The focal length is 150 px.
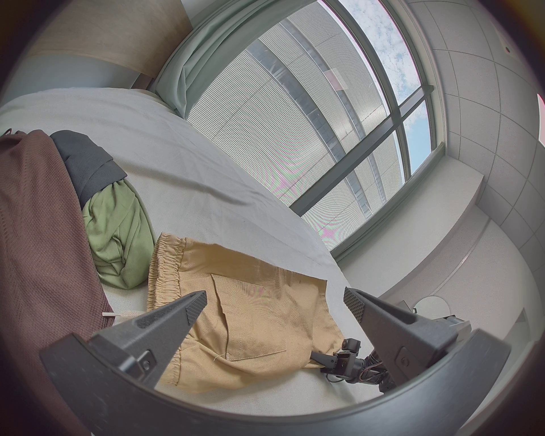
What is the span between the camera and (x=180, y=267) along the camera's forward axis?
0.516ft

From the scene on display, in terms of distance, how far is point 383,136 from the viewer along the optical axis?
1.15 meters

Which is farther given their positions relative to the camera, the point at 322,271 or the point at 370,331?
the point at 322,271

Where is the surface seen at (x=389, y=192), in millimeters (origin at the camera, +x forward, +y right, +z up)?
(1719, 1654, 367)

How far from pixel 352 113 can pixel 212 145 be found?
1.28 metres

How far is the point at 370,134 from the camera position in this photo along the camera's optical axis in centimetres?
123.5

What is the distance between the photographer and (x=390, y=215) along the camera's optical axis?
169.7 centimetres

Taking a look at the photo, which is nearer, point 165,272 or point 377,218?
point 165,272

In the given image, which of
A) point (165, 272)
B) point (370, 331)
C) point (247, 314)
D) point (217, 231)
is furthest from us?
point (217, 231)

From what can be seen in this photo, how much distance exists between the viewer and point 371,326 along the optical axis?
5.6 cm

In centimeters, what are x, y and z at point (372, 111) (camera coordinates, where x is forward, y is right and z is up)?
(111.2, 102.9, 109.4)

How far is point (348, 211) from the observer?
1696 millimetres

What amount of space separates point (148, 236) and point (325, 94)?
143.6 cm

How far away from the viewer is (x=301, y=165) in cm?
127.8

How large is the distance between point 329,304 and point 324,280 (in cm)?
14.4

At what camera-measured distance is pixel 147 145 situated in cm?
28.9

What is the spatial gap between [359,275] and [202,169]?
82.61 inches

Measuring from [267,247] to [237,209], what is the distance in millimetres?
160

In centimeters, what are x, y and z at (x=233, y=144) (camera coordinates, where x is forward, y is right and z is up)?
(100.5, -29.2, 55.6)

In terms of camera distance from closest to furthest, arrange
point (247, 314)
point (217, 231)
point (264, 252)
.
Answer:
point (247, 314), point (217, 231), point (264, 252)

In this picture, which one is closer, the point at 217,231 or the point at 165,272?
the point at 165,272

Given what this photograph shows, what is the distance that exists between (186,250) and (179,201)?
0.548 ft

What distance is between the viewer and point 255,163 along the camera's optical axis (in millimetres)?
1151
